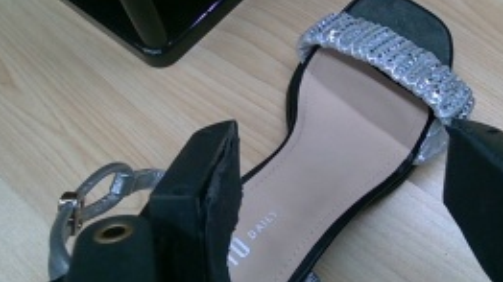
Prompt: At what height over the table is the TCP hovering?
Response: Approximately 112mm.

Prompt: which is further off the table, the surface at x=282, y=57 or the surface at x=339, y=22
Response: The surface at x=339, y=22.

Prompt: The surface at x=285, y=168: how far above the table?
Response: Approximately 33mm.

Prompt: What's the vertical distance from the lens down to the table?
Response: Approximately 216mm.

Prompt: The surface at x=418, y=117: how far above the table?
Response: Approximately 17mm.

